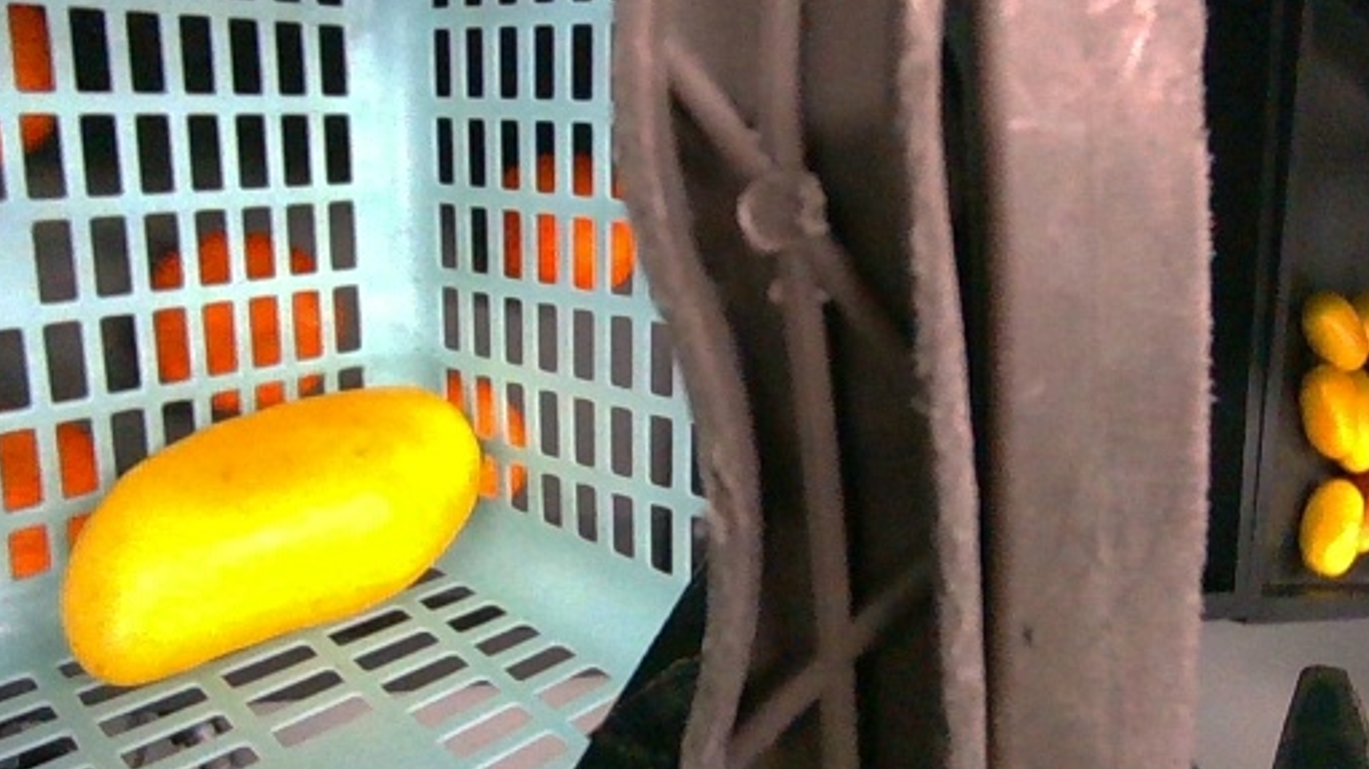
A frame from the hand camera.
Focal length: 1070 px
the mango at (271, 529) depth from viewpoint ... 27.7cm
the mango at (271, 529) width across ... 6.0cm
